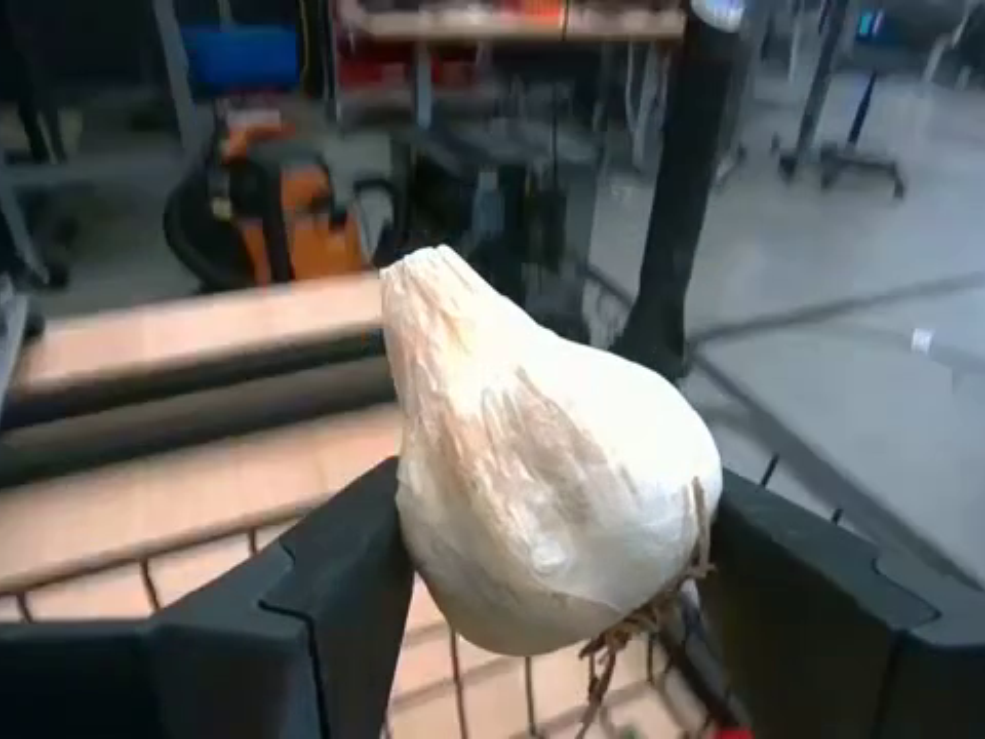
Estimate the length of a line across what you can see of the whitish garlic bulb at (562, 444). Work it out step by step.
Actual span ≈ 4.4 cm
Edge pixels: (401, 457), (708, 434)
Span in pixels = √((708 − 401)² + (457 − 434)²) = 308 px
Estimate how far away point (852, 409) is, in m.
1.931
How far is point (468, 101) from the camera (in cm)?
324.0
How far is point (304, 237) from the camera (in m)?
1.809
